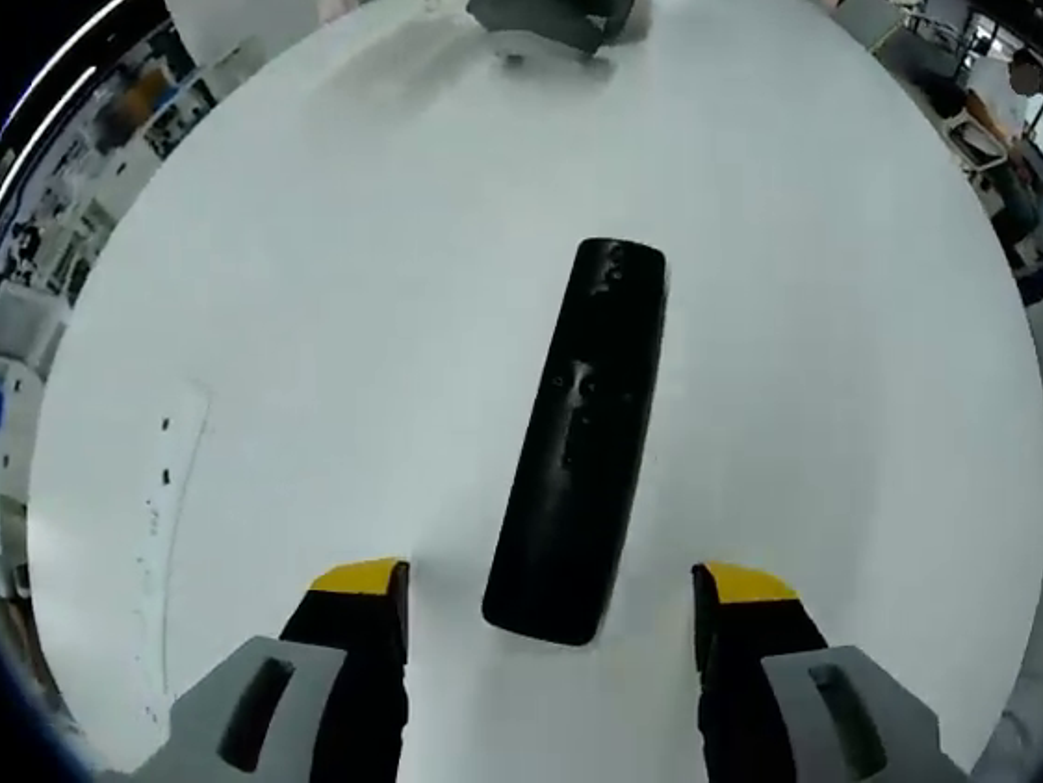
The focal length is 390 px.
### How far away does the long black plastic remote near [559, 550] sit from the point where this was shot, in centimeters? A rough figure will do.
11 centimeters

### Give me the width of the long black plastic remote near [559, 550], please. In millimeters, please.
38 millimeters

